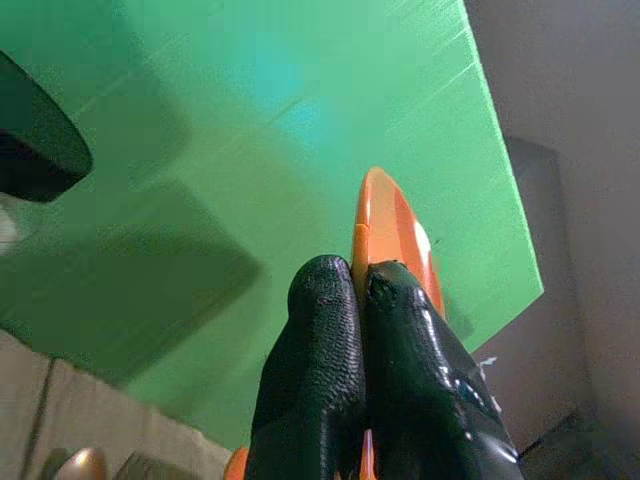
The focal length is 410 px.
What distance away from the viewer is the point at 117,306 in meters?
0.338

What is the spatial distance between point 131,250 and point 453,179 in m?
0.319

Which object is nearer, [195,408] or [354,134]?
[354,134]

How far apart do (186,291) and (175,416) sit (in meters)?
0.163

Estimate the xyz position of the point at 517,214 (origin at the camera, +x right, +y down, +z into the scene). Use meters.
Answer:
(0.241, -0.035, 0.507)

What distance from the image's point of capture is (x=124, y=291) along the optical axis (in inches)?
13.17

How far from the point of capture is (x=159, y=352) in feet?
1.249

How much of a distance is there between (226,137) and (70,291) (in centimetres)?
17.1

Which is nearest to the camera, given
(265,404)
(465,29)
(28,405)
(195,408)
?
(265,404)

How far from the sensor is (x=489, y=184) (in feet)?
1.509

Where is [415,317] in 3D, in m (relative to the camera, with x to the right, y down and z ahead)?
(0.015, 0.013, 0.068)

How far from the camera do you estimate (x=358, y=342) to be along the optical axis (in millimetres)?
67

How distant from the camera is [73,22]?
239 mm

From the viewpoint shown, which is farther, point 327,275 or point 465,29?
point 465,29

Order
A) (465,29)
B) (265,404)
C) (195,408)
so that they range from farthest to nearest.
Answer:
1. (195,408)
2. (465,29)
3. (265,404)

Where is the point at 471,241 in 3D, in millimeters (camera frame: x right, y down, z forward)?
(177, -1, 492)

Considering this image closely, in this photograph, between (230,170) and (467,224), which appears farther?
(467,224)

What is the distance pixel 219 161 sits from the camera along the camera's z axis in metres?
0.316

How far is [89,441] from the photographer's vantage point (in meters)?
0.315

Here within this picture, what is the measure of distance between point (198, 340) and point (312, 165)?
201 mm

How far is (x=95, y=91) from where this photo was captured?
0.853ft

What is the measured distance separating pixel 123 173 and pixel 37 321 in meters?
0.139

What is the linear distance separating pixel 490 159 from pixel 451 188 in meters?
0.055
